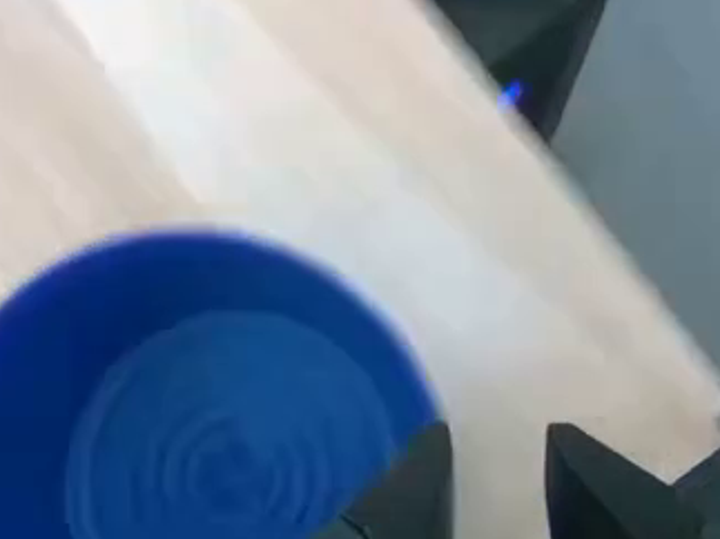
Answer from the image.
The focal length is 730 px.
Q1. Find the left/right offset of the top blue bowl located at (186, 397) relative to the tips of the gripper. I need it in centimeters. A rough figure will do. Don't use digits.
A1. seven centimetres to the left

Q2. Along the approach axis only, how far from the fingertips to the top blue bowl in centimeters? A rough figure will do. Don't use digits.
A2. seven centimetres

